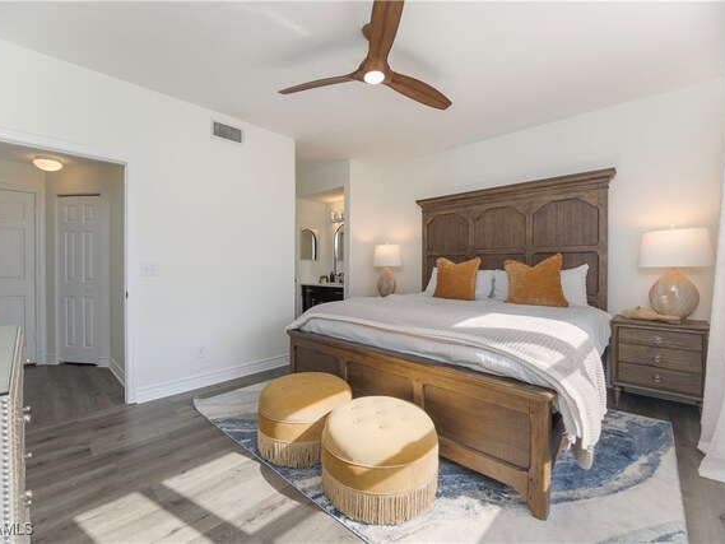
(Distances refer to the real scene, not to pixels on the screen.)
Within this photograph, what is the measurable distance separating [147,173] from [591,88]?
379cm

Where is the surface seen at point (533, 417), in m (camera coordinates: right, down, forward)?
(0.78, 0.66, 1.62)

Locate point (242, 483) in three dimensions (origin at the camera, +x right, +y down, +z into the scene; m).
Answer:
(-0.64, 1.12, 1.84)

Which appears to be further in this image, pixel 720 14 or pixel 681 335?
pixel 681 335

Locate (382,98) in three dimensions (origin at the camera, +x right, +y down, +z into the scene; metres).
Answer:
(0.17, -1.50, 3.05)

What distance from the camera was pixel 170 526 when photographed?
1.54 m

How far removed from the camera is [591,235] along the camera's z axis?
133 inches

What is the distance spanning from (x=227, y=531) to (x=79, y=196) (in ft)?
13.7

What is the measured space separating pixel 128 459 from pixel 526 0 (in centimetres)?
348

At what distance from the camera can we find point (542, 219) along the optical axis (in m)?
3.64

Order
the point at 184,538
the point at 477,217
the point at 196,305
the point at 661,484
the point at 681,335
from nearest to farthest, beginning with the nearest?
the point at 184,538
the point at 661,484
the point at 681,335
the point at 196,305
the point at 477,217

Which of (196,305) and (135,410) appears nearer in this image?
(135,410)

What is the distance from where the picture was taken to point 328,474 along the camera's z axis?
5.44 ft

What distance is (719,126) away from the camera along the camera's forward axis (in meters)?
2.88

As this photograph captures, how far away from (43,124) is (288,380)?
250 centimetres

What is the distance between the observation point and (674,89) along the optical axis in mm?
3011

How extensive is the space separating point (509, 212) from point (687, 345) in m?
1.88

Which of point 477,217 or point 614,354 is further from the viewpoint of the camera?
point 477,217

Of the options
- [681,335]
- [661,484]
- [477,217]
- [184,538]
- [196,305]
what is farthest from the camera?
[477,217]

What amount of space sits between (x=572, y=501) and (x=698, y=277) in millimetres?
2366

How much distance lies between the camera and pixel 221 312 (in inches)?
136

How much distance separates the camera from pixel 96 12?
2.00 metres

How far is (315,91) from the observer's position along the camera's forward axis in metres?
2.89
